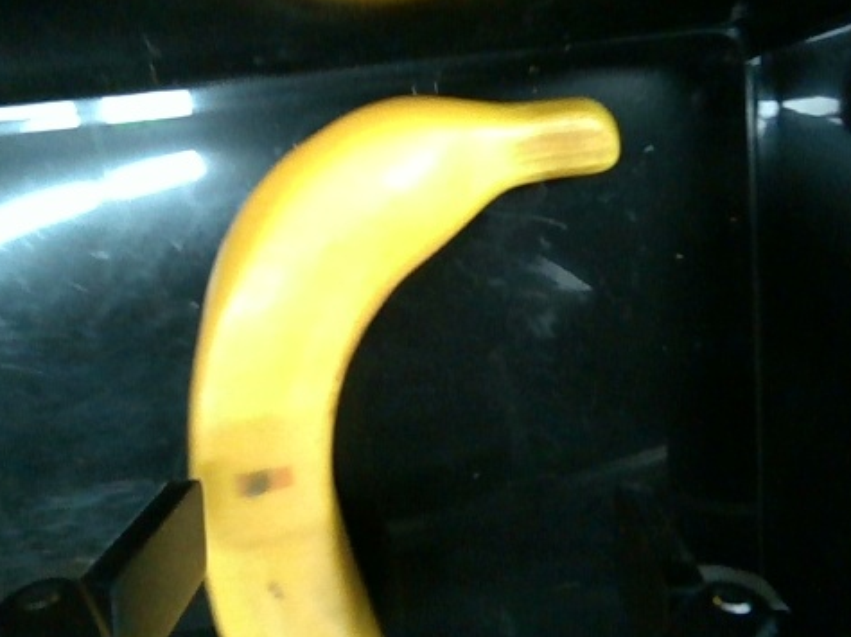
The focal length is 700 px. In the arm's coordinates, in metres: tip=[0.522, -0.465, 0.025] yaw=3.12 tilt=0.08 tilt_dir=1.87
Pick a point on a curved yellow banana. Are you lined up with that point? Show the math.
Curved yellow banana: pixel (361, 201)
Spot straight below the gripper: (412, 470)
Offset right in the image ≈ -0.008 m
Offset up in the image ≈ 0.076 m
Image right, in the arm's axes = (cos(yaw), sin(yaw)) = (cos(3.12), sin(3.12)) = (-1.000, 0.022)
Image up, in the arm's axes = (-sin(yaw), cos(yaw)) = (-0.022, -1.000)
Move = offset right × image right + offset up × image up = -0.008 × (-1.000, 0.022) + 0.076 × (-0.022, -1.000) = (0.006, -0.076) m
Goal = tip + move = (0.522, -0.465) + (0.006, -0.076) = (0.528, -0.541) m
Length of the move = √(0.006² + (-0.076)²) = 0.076 m
Lined up (within 0.02 m)? 0.076 ≥ 0.02, so no
